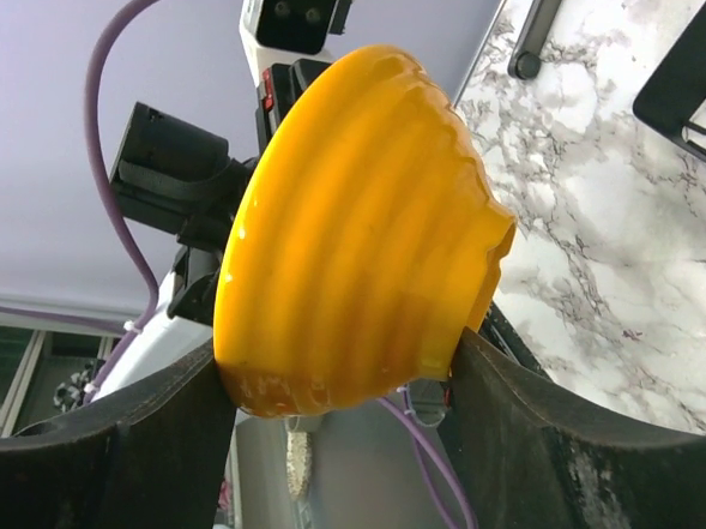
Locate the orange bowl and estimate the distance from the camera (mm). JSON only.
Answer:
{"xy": [351, 223], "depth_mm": 106}

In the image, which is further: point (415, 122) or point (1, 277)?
point (1, 277)

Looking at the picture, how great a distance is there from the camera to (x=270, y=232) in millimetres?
104

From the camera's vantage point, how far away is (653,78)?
0.266 metres

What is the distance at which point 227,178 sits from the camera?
0.960 feet

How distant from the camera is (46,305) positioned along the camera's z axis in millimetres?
691

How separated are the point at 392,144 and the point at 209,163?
20.0 cm

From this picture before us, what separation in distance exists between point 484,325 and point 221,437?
397mm

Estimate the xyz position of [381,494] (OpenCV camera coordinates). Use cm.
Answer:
(3.7, 29.3, 59.0)

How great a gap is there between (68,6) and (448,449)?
608 millimetres

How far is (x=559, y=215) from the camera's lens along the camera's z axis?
41.0 cm

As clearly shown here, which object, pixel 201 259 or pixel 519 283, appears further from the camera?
pixel 519 283

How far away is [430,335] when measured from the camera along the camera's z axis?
0.402 ft

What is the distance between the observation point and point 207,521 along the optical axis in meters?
0.107

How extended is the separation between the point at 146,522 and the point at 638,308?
344 mm

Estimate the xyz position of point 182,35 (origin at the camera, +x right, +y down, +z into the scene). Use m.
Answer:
(-0.191, -0.258, 0.537)

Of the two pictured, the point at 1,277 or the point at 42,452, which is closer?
the point at 42,452

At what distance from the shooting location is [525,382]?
0.308 feet
